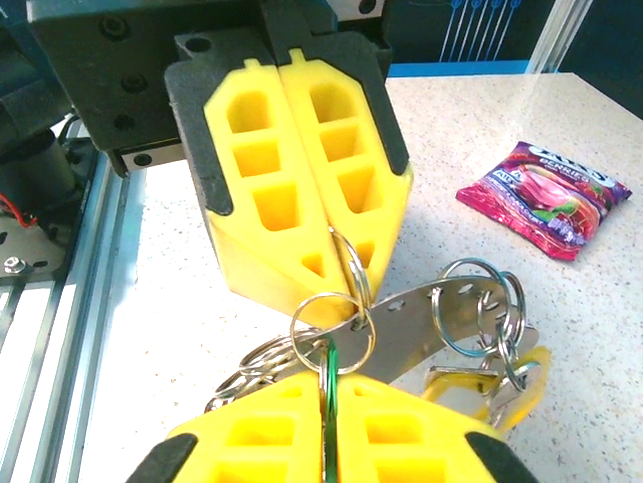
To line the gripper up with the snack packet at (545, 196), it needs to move 22.4cm right.
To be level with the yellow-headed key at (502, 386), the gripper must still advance 0.9cm.
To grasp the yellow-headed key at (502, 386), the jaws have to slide right.
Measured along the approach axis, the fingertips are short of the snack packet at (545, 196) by 31.2cm.
